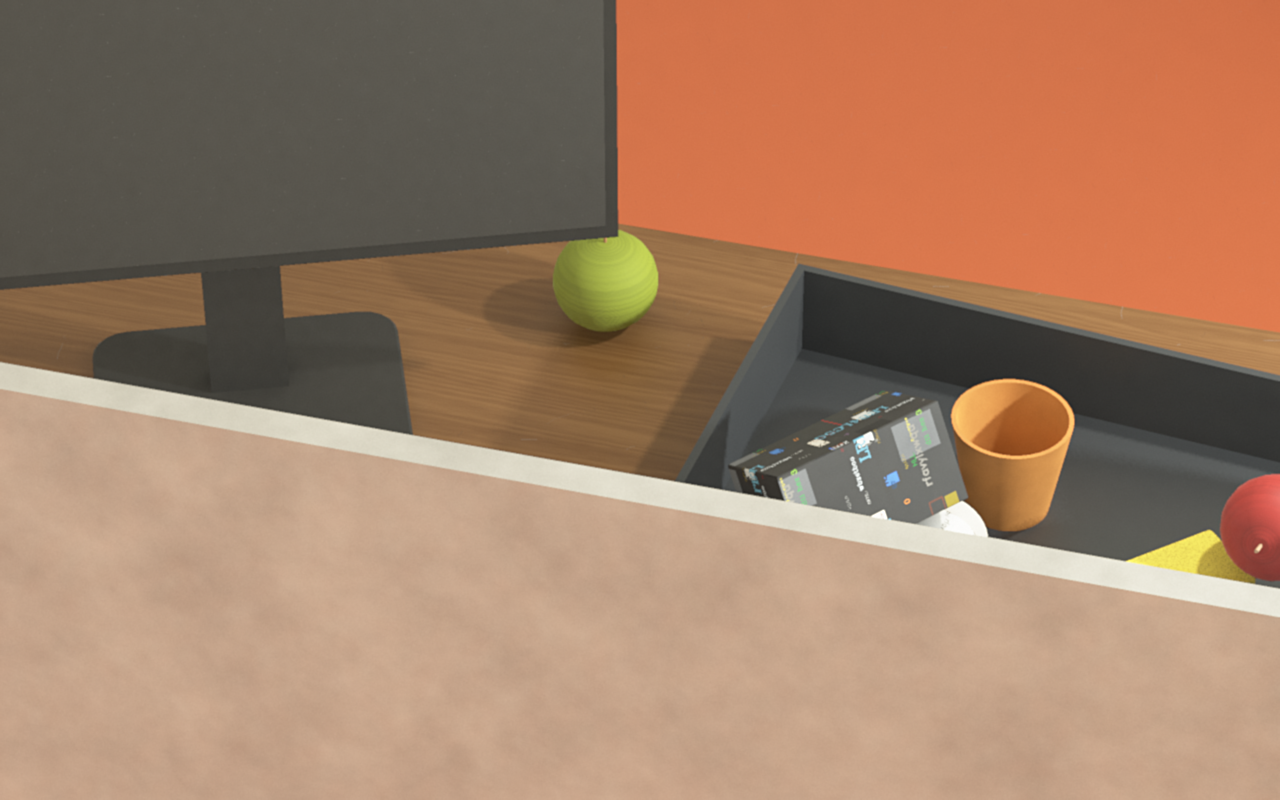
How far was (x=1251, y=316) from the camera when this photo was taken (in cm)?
428.4

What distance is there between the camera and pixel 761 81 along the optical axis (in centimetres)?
459.8

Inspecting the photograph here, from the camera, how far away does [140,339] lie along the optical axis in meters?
3.03

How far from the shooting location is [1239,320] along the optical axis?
4.28 metres

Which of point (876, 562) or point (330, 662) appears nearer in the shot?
point (876, 562)

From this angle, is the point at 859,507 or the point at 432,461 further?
the point at 859,507

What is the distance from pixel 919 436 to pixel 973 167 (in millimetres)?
1757

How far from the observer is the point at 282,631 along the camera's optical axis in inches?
87.89

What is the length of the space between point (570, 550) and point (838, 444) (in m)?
0.62

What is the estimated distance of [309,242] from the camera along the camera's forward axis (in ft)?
9.49

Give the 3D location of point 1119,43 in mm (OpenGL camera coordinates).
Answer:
(531, 395, -4651)

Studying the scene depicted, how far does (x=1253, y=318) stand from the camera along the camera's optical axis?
428.1 centimetres

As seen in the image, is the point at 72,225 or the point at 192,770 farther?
the point at 72,225

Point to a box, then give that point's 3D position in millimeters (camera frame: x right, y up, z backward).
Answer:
(862, 462), at (145, -41, -2734)

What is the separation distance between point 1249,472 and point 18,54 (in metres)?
0.89

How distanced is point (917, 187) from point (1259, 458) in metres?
1.55

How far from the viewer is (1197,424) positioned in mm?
2936

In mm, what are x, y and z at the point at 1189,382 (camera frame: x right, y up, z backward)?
(381, 12, -2915)
